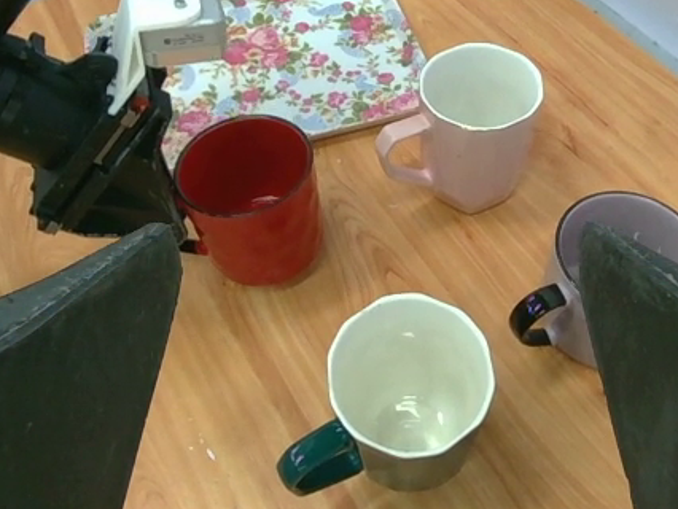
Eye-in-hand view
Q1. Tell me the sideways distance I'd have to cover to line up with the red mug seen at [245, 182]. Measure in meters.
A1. 0.091 left

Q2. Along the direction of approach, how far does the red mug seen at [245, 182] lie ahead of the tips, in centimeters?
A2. 21.9

